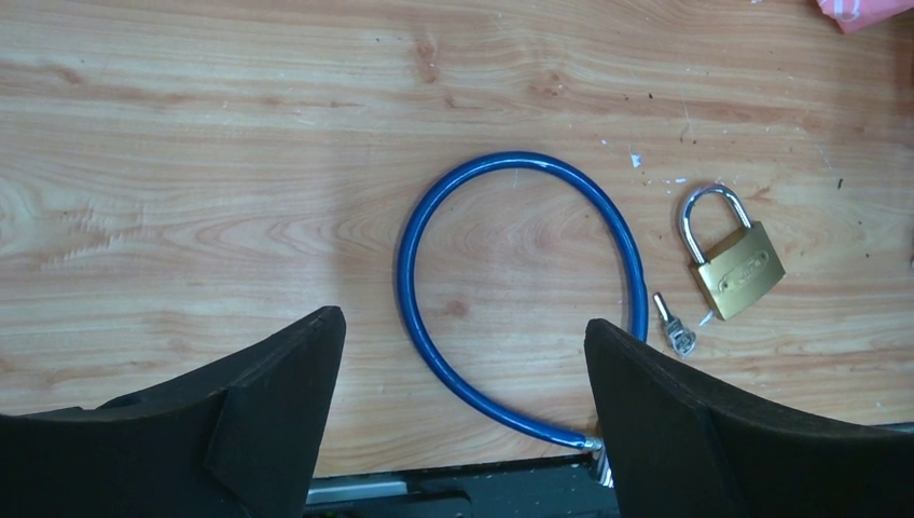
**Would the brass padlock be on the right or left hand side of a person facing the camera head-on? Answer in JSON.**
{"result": "left"}

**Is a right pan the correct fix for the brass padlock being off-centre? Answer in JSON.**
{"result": "yes"}

